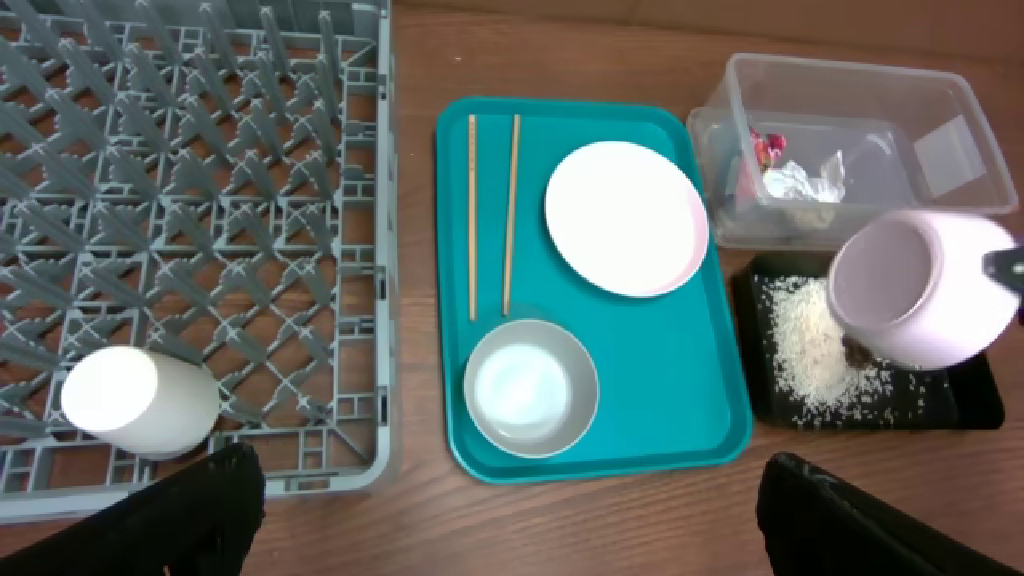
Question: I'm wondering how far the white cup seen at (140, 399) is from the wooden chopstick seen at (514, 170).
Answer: About 39.7 centimetres

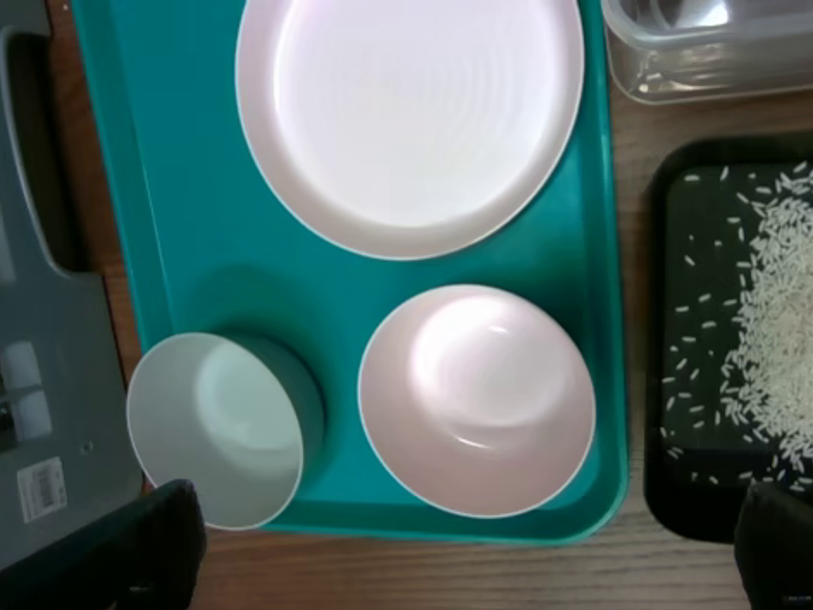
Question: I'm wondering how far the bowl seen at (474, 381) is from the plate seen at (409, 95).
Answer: About 15.8 centimetres

